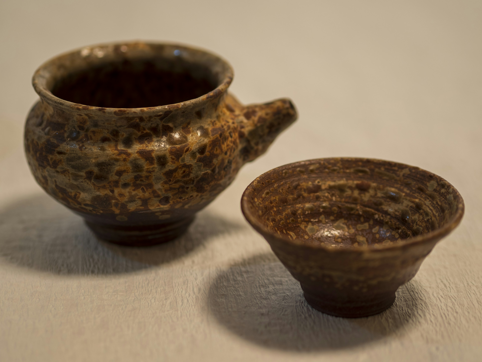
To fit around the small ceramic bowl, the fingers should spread 0.07 metres.
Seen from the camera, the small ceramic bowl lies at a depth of 0.28 metres.
